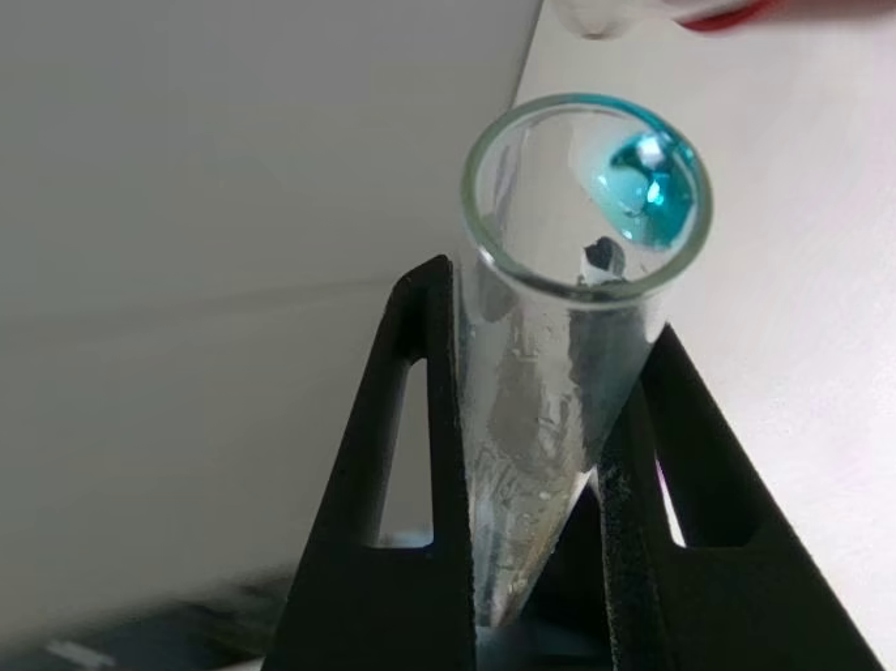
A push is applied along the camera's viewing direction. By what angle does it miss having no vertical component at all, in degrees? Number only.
23
